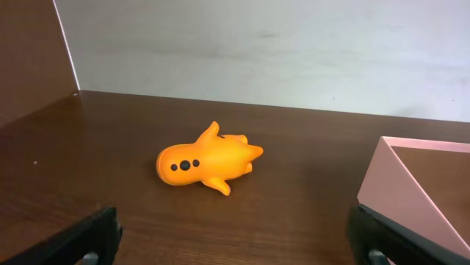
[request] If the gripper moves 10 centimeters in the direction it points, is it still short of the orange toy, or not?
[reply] Yep.
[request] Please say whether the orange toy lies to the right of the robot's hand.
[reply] Nope.
